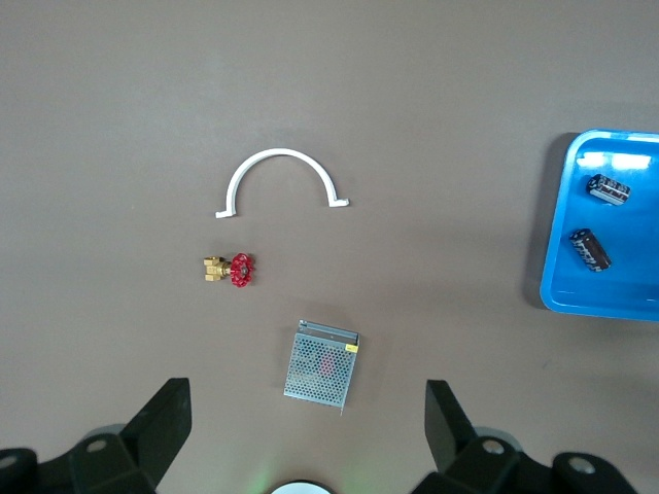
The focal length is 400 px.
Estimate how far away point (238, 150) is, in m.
0.602
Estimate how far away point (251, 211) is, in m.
0.619
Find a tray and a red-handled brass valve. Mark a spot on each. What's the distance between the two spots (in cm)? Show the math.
Tray: at (623, 292), depth ≈ 60.6 cm
Red-handled brass valve: at (241, 267), depth ≈ 60.3 cm
Offset in the image plane ≈ 58.5 cm
Depth offset = 60.6 - 60.3 = 0.3 cm
Distance = √(offset in the image plane² + depth offset²) = √(58.5² + 0.3²) = 58.5 cm
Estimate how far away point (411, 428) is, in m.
0.674
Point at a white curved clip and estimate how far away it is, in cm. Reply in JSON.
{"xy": [335, 203], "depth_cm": 58.3}
